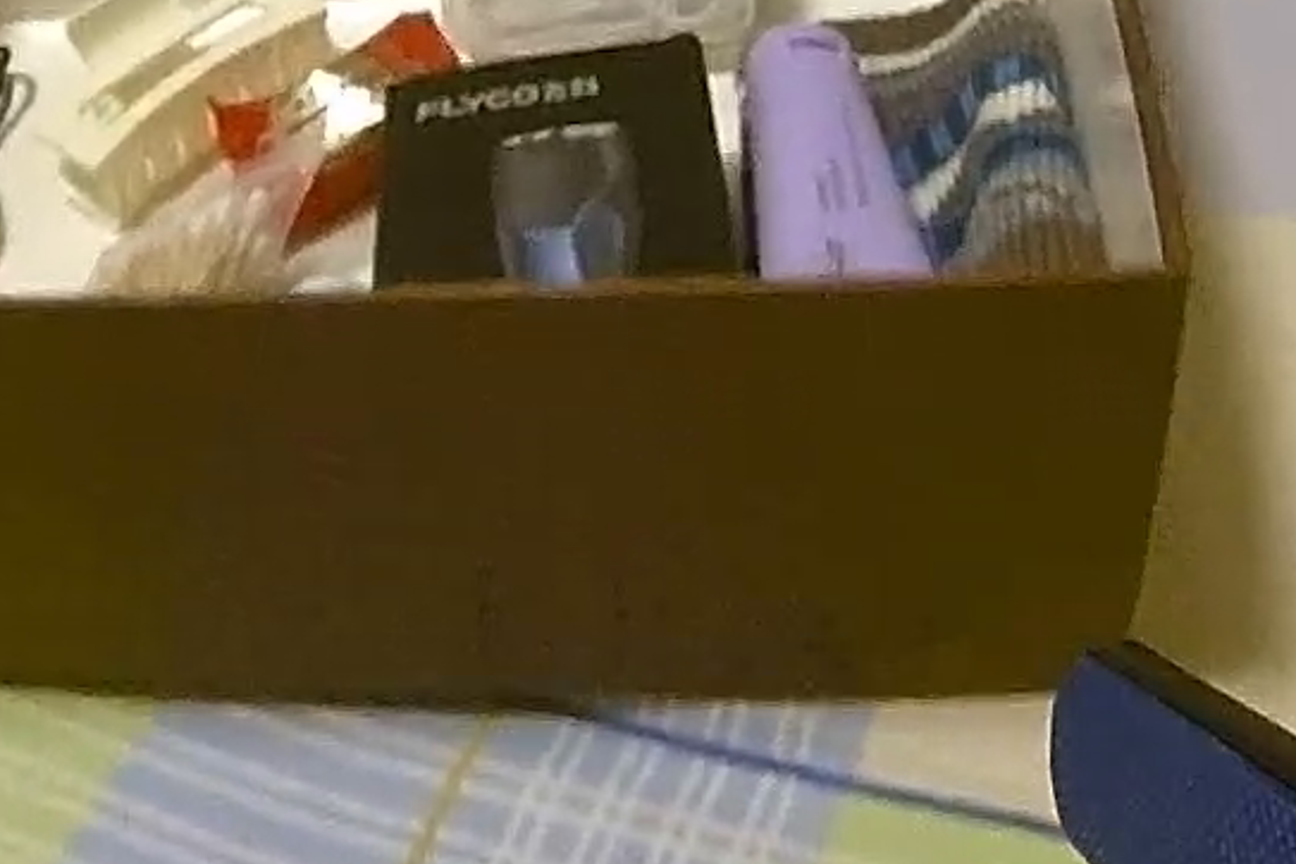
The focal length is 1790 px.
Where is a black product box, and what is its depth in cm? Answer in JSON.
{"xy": [574, 163], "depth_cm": 40.2}
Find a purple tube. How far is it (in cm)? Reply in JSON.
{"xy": [827, 184], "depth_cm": 39.0}
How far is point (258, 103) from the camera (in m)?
0.48
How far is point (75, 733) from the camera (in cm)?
37.2
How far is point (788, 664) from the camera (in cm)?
33.3
